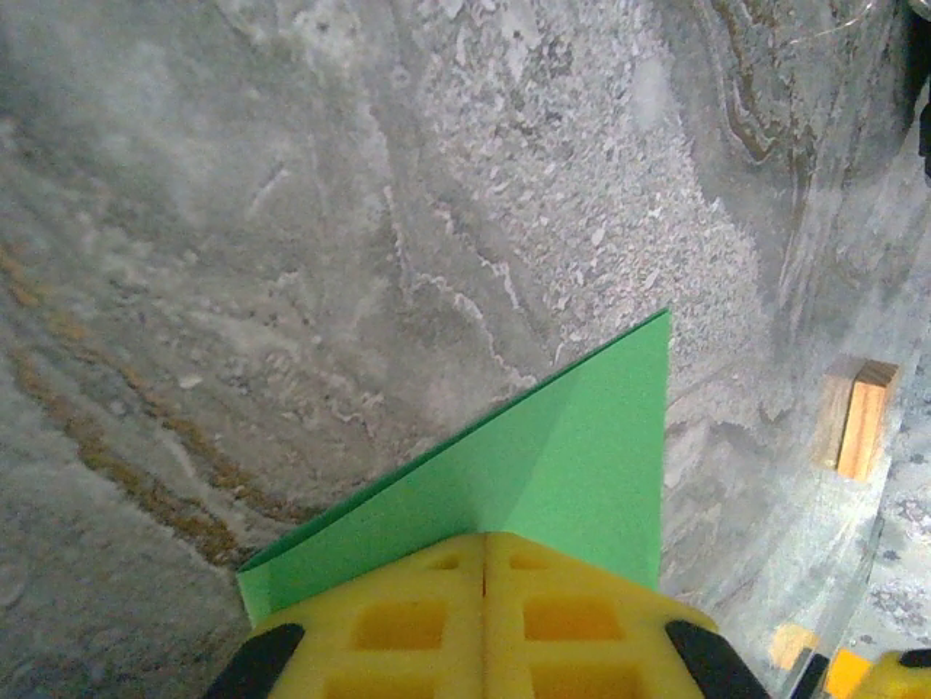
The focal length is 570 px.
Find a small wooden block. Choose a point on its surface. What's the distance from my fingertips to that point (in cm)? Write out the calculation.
Where the fingertips would meet: pixel (480, 565), depth ≈ 9.3 cm
Small wooden block: pixel (874, 385), depth ≈ 29.0 cm
Ahead = object depth − fingertip depth = 29.0 − 9.3 = 19.7 cm
Right of the fingertips ≈ 20.6 cm
Down from the fingertips ≈ -1.7 cm
Distance = √(ahead² + right² + down²) = √(19.7² + 20.6² + (-1.7)²) = 28.6 cm
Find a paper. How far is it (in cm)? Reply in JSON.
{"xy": [560, 469], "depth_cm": 10.8}
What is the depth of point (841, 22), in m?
0.159
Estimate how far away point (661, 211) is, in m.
0.112
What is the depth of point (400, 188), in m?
0.067
